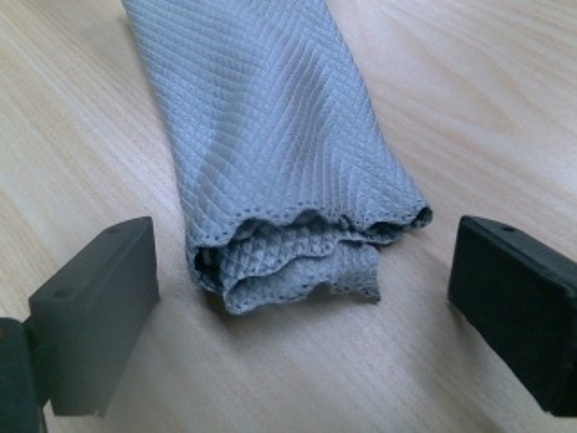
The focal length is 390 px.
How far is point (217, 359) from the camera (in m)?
0.10
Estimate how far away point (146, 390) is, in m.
0.10
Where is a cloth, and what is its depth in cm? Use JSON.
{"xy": [283, 154], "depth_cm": 9.8}
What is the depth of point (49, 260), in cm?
11.1
